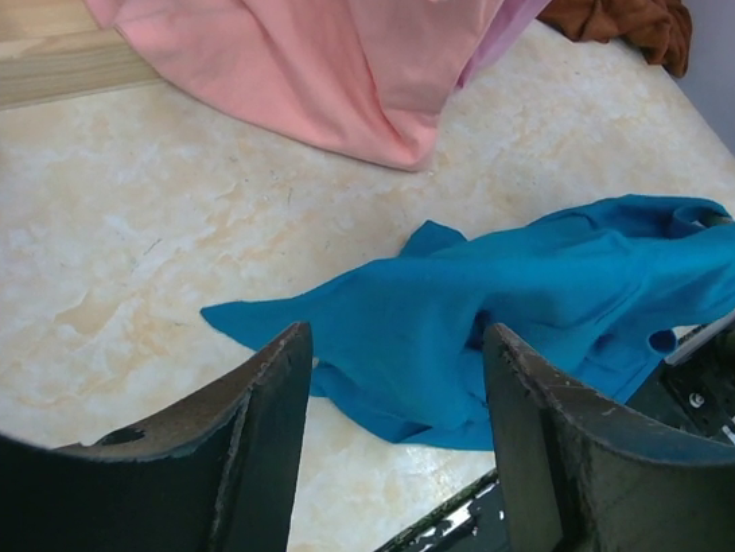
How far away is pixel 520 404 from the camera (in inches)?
4.10

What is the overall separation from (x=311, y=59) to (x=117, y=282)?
0.255 metres

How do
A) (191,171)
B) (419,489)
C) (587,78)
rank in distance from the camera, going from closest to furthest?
(419,489)
(191,171)
(587,78)

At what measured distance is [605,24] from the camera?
689mm

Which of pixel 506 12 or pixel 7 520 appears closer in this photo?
pixel 7 520

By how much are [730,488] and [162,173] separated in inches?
18.56

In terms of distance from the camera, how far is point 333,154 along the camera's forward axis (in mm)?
508

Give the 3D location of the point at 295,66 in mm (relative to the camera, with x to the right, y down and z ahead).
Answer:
(-65, -190, 477)

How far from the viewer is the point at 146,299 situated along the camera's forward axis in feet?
1.338

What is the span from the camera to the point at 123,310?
40.0 centimetres

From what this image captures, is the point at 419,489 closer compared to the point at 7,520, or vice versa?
the point at 7,520

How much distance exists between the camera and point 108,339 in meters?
0.389

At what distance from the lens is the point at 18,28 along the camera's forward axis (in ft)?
1.535

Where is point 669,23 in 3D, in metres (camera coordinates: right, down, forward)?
(0.409, -0.342, 0.680)

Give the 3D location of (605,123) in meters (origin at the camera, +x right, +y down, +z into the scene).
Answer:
(0.298, -0.192, 0.640)

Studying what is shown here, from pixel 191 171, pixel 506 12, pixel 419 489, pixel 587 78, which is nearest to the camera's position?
pixel 419 489

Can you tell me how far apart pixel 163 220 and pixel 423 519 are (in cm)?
31.2

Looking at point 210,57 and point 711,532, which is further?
point 210,57

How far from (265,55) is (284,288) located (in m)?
0.221

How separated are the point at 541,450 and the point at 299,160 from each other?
0.439 m

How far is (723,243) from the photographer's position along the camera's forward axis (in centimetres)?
26.3

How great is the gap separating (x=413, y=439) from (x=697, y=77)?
71.0 cm

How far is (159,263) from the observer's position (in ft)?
1.384
